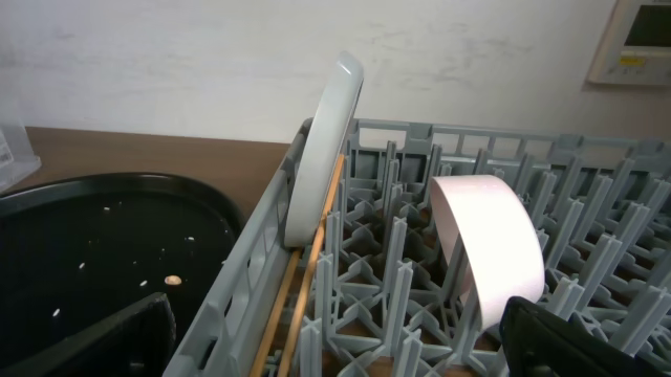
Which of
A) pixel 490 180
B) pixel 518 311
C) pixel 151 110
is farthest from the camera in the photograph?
pixel 151 110

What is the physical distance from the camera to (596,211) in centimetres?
38.2

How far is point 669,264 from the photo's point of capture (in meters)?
0.326

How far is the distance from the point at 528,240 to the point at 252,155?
0.470 metres

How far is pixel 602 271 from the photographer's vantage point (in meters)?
0.277

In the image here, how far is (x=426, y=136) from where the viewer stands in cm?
44.9

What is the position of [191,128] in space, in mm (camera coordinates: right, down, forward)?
(-268, -112, 644)

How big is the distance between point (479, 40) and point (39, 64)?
762 mm

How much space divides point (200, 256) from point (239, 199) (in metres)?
0.121

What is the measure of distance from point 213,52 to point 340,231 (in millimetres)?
413

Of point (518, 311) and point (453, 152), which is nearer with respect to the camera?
point (518, 311)

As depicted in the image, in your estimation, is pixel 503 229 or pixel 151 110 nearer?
pixel 503 229

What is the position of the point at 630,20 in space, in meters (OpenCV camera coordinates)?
(0.426, -0.238, 0.482)

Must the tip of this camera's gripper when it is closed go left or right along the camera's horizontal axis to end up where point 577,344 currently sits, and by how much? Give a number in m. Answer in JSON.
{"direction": "right", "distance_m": 0.049}

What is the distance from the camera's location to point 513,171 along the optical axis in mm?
448

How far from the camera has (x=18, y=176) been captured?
485 mm

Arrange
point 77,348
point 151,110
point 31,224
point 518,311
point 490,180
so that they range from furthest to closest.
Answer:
point 151,110
point 31,224
point 490,180
point 518,311
point 77,348

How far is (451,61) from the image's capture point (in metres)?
0.543

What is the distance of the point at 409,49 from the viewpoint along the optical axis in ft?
1.778

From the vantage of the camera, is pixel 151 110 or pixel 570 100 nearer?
pixel 570 100

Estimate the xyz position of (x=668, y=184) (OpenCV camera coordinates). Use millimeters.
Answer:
(398, -3, 399)

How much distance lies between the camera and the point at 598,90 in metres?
0.542

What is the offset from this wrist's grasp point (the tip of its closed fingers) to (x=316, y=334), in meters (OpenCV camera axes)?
(-0.009, 0.046, 0.092)

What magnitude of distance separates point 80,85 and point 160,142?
0.185m

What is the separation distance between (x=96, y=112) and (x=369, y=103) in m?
0.518

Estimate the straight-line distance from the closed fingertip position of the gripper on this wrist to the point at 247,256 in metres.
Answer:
0.141

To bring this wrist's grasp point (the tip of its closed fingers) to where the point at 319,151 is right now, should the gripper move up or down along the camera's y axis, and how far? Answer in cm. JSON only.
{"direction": "up", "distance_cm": 6.1}
